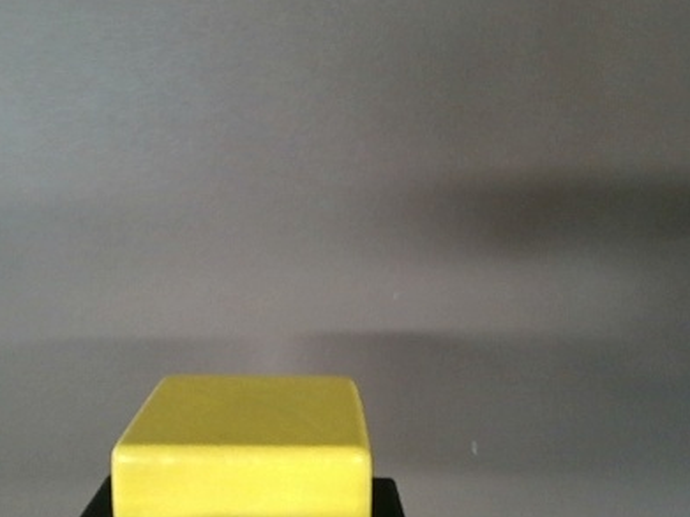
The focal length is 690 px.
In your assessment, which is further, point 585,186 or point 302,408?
point 585,186

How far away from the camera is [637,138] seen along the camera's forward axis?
245 millimetres

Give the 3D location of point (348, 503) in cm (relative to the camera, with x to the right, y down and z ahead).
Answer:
(0.1, 4.7, 12.9)

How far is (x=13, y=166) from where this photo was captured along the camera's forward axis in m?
0.24

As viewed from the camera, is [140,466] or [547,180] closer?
[140,466]

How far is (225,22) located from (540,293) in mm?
148

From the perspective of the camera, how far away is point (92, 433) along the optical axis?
0.845 feet

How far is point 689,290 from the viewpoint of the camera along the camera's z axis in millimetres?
254

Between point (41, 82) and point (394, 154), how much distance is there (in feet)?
0.42

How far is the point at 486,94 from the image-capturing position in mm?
242

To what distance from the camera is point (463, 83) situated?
24.1 centimetres

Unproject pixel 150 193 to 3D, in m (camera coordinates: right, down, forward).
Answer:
(-0.071, -0.024, 0.244)

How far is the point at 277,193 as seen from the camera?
0.24 metres

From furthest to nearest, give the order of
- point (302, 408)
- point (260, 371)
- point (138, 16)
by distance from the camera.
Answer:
point (260, 371), point (138, 16), point (302, 408)

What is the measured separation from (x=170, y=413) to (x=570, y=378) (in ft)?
0.54

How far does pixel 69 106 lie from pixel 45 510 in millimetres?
158

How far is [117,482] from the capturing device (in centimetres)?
12.7

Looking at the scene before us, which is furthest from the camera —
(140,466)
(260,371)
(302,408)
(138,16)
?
(260,371)

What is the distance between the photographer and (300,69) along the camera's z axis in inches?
9.41

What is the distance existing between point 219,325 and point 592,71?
160mm

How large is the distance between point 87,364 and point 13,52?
117 millimetres

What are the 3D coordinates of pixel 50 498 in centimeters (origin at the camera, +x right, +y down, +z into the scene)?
(-11.7, 9.5, 26.1)
